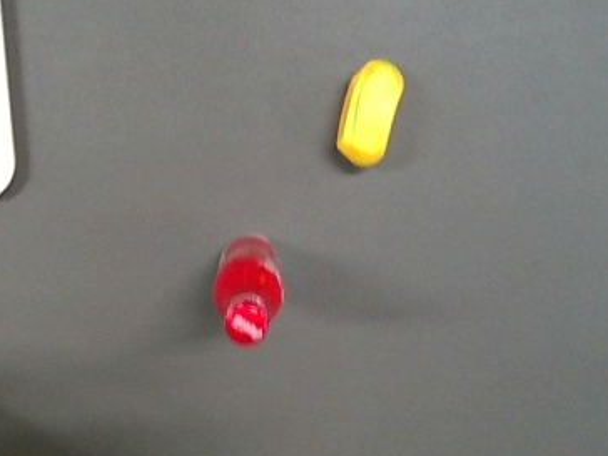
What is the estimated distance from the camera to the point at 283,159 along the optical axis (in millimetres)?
558

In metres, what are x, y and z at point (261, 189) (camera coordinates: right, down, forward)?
(-0.038, -0.032, 0.560)

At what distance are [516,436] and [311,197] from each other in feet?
0.989

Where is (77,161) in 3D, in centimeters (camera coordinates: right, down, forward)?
(-19.5, -5.7, 54.3)

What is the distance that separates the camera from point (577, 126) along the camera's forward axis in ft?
1.885

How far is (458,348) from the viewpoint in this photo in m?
0.597

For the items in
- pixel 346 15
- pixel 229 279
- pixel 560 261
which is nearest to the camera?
pixel 229 279

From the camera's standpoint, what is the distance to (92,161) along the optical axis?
54.4cm

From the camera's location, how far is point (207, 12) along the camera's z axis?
535 mm

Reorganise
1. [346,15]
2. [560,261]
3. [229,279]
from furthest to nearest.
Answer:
[560,261]
[346,15]
[229,279]

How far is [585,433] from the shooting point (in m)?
0.621

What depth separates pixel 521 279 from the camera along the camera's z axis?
23.30 inches

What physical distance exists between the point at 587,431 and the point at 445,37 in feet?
1.267

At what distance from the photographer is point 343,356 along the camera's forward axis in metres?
0.589

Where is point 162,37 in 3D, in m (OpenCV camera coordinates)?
(-0.117, -0.155, 0.535)

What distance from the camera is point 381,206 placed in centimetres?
57.1

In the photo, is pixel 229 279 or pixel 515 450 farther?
pixel 515 450

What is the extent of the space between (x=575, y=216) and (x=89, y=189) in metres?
0.422

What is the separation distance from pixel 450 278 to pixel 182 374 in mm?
257

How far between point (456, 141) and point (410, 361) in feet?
0.655

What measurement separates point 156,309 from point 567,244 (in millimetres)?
368

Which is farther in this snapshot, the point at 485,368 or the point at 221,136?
the point at 485,368

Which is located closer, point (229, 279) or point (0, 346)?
point (229, 279)
